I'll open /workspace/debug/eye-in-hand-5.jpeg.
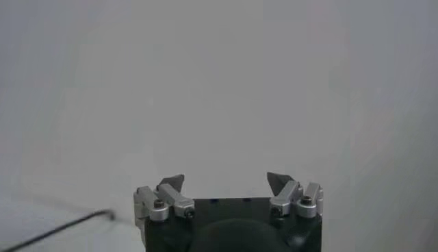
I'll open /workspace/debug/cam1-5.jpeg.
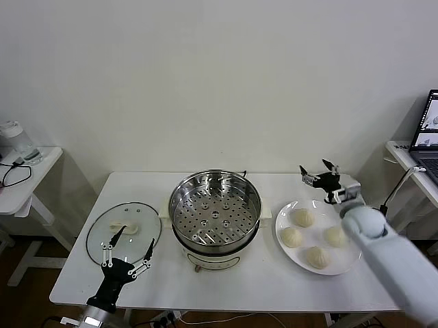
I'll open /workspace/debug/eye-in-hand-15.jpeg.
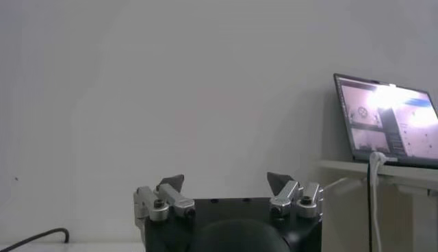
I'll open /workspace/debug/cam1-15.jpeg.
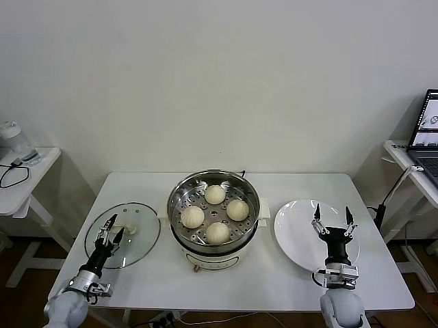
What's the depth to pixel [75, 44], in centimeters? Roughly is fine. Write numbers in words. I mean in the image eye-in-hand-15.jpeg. fifty-three centimetres
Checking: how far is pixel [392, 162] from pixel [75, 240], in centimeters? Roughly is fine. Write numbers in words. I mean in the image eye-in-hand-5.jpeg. fifty-nine centimetres
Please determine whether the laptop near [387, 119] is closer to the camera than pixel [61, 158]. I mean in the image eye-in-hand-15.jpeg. nope
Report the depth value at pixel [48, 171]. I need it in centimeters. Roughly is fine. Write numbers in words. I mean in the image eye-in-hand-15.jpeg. forty-nine centimetres
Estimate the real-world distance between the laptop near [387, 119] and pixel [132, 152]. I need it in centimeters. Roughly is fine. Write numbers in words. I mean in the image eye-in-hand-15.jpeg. seventy-two centimetres
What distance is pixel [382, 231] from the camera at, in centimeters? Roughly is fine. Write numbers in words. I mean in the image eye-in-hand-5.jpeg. forty-two centimetres
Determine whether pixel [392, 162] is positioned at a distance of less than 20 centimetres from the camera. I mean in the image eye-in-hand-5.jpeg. nope
